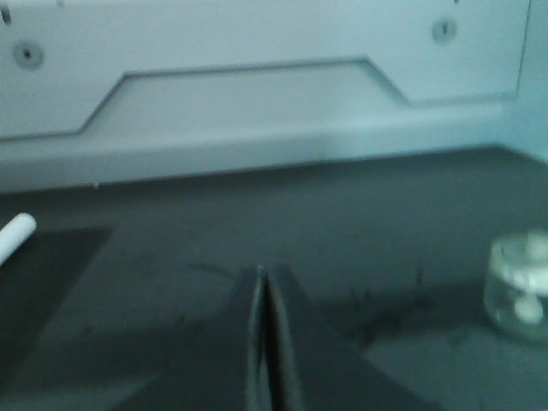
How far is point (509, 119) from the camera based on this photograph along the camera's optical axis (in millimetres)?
1035

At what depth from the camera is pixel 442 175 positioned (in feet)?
2.85

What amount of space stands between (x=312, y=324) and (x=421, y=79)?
3.211 ft

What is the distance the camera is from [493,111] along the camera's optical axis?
3.424 feet

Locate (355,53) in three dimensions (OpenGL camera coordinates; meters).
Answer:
(0.197, 0.287, -0.917)

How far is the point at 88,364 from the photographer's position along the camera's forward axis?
1.403 ft

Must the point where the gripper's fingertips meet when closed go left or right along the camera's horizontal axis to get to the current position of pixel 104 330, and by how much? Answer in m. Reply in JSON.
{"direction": "left", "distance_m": 0.179}

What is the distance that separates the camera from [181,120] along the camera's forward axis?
0.93m

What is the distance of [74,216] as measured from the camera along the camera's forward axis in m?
0.79

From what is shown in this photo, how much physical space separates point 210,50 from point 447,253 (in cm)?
59.1

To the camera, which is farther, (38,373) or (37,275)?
(37,275)

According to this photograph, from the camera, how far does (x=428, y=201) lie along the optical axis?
751mm

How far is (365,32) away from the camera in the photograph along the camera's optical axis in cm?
90.3

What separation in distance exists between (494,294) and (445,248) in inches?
6.55

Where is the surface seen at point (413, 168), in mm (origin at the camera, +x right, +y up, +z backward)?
(326, 40, -927)

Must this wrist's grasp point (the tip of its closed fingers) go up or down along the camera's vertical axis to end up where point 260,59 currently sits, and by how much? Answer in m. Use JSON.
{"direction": "up", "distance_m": 0.297}

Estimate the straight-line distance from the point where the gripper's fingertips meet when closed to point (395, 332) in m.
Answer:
0.37

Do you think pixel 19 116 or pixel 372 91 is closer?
pixel 19 116

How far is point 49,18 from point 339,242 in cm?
67.6

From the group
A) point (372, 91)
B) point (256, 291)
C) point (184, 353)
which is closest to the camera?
point (184, 353)

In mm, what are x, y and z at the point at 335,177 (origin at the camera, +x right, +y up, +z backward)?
(150, 19, -897)

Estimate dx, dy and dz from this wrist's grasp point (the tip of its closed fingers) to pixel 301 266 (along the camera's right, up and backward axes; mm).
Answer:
(50, -79, -455)

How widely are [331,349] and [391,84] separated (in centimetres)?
96.3

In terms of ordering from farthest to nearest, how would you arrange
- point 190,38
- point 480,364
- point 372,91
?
point 372,91 > point 190,38 > point 480,364

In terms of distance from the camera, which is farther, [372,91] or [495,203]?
[372,91]

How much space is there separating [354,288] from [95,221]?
486 millimetres

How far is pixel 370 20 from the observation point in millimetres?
894
